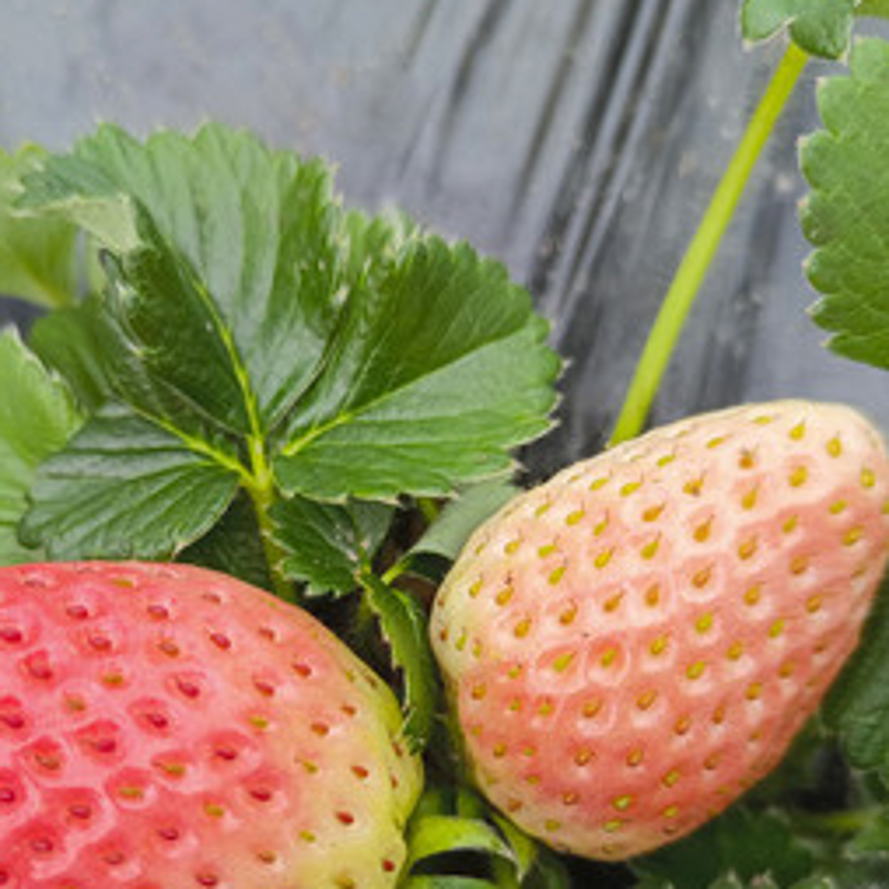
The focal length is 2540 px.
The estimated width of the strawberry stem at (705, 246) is 0.1 inches.
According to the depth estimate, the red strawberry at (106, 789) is 7.5 inches from the camera.
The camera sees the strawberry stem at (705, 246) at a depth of 9.1 inches.
